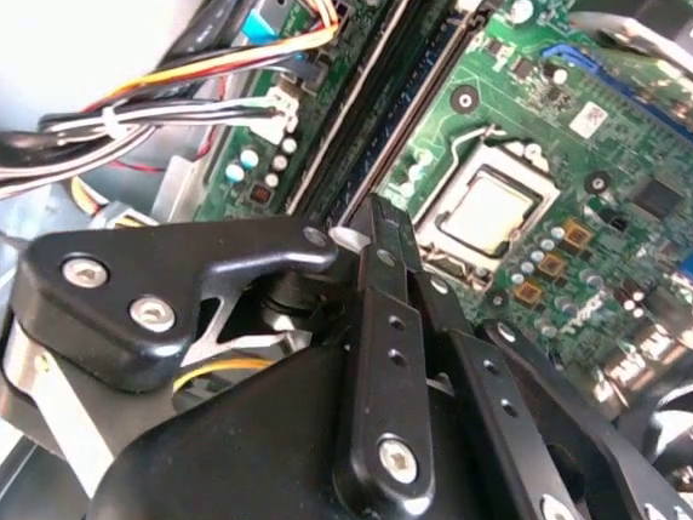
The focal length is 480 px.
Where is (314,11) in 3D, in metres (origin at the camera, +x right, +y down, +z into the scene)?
(-0.011, -0.082, 0.158)

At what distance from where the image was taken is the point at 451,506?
7.0 centimetres

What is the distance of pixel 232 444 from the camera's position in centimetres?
6.4

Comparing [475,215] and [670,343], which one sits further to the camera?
[670,343]

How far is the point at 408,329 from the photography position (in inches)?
3.76

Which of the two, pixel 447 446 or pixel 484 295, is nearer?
pixel 447 446

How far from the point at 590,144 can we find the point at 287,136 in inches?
5.25

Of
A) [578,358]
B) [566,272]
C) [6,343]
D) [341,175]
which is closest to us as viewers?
[6,343]

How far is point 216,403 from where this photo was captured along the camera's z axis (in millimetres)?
70

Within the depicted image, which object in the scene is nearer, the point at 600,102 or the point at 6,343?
the point at 6,343

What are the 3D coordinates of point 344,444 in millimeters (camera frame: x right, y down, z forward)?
(0, 26, 67)

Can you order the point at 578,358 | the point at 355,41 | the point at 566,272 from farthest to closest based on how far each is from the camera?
the point at 578,358
the point at 566,272
the point at 355,41

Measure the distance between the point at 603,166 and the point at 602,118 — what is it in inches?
0.90

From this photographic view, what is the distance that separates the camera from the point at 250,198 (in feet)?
0.720

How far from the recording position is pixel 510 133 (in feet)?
0.688

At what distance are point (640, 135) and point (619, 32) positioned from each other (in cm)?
8.9

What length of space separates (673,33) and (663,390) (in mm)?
158

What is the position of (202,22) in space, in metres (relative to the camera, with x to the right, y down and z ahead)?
(-0.042, -0.070, 0.140)

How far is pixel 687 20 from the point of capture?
0.125 m

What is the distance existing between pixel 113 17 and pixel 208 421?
206mm

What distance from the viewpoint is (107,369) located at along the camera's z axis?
2.79 inches

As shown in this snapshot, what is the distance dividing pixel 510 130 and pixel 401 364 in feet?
0.515

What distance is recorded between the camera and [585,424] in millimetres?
98
